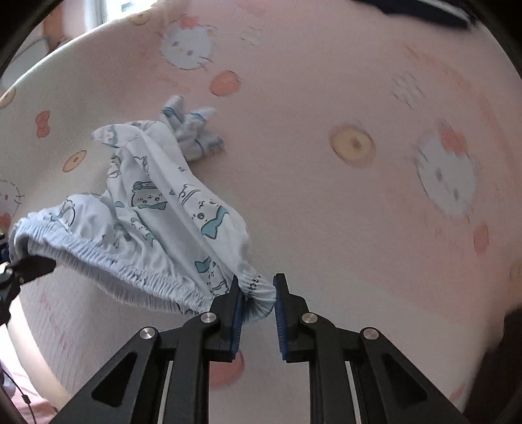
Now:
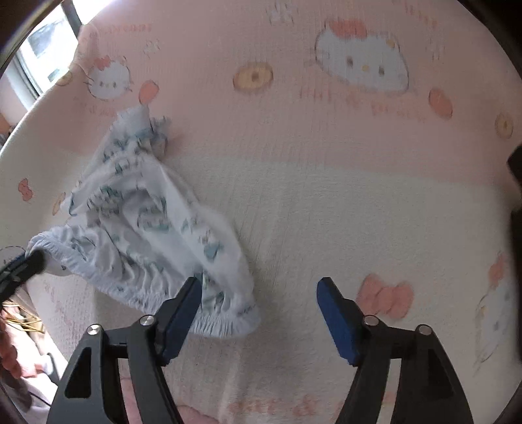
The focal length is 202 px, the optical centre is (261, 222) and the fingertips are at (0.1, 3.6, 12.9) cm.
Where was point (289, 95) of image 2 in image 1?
[379, 185]
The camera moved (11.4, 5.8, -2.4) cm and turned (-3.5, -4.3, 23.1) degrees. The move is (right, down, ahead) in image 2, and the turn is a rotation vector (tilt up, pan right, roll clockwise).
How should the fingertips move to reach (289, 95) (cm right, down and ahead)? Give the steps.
In image 1: (379, 185)
Lens distortion: too large to triangulate
Estimated depth ~ 26.2 cm
Right of the camera ~ 4.3 cm
Down from the camera ~ -19.4 cm
Offset = (right, down, depth) - fingertips = (4.3, -19.4, 26.2) - (0.1, 3.6, 12.9) = (4.2, -23.0, 13.3) cm
If I closed now, would that point be between the fingertips? no
